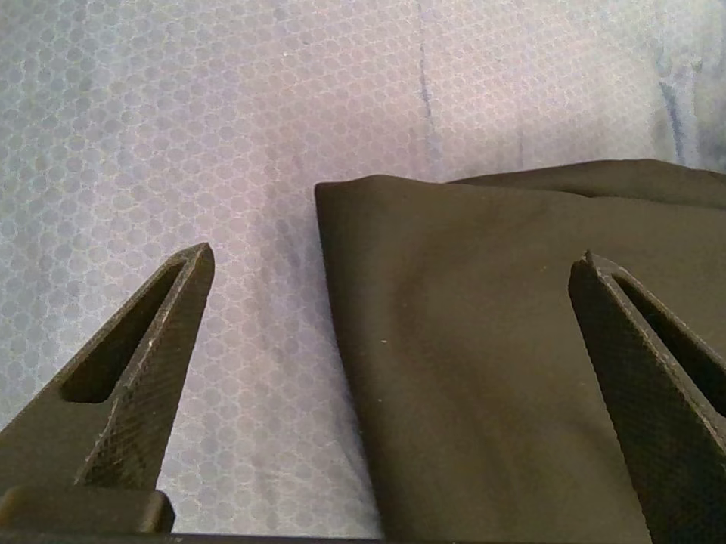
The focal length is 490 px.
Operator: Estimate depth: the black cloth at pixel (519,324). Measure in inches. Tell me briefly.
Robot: Maybe 8.1 inches.
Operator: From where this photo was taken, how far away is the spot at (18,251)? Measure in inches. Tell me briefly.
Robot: I'd estimate 6.4 inches.
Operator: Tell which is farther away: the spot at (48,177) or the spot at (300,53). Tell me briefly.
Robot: the spot at (300,53)
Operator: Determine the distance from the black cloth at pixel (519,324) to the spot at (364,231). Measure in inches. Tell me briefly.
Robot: 3.0 inches or so.
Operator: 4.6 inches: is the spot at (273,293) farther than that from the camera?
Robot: Yes
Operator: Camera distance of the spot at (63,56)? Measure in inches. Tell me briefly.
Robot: I'd estimate 7.0 inches.
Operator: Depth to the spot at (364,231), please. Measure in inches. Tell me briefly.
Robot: It's 7.7 inches away.
